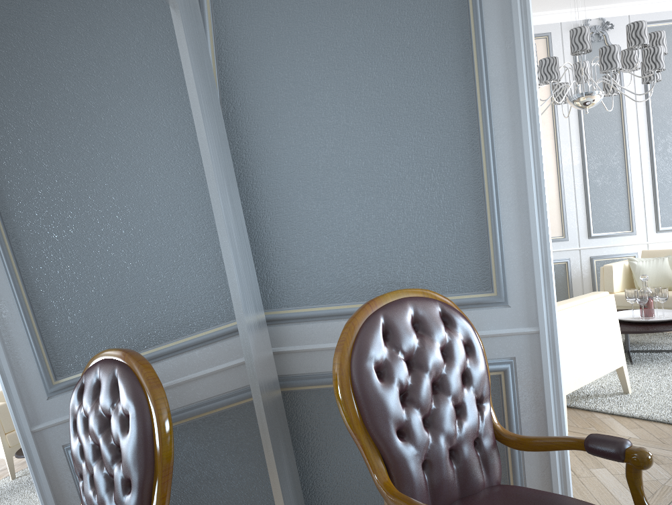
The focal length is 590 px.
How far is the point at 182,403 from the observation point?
0.96 m

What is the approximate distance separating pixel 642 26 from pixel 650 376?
2.02 meters

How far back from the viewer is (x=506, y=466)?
5.71 ft

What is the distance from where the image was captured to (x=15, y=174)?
618 mm

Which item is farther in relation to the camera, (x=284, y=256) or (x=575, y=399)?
(x=575, y=399)

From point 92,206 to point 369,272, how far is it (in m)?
1.05

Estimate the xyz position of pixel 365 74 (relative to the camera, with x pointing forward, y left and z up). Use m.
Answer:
(1.72, -0.08, 0.52)

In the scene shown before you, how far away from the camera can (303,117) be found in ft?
5.68

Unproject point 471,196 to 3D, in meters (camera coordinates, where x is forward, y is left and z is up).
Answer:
(1.71, -0.39, 0.16)

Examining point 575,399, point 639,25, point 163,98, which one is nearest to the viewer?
point 163,98

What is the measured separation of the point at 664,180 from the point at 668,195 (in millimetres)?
134

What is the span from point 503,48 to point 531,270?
643 millimetres

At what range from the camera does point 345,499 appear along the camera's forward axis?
177 centimetres

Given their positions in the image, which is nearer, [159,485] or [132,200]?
[159,485]

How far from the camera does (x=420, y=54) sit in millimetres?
1706

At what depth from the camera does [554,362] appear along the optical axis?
1.73 m

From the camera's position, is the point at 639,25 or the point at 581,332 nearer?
the point at 581,332

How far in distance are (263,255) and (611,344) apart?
2.15 meters

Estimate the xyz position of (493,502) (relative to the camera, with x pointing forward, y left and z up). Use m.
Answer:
(1.40, -0.37, -0.58)

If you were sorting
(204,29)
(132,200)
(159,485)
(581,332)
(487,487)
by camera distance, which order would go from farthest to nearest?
(581,332) > (204,29) > (487,487) > (132,200) > (159,485)

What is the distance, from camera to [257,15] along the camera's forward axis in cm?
173

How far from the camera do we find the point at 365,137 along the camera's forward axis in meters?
1.72

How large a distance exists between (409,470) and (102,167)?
938 millimetres
